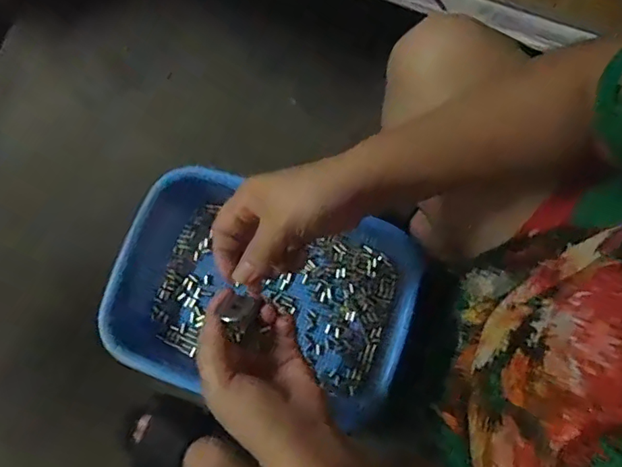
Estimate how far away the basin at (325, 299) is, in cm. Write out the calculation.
Opposite edges: (118, 251), (407, 340)
Physical span ≈ 31.4 cm
Span in the image = √((407 − 118)² + (340 − 251)²) = 302 px
Focal length ≈ 510 px
Depth = focal length × physical span / span in the image = 510 × 31.4 / 302 = 53.0 cm
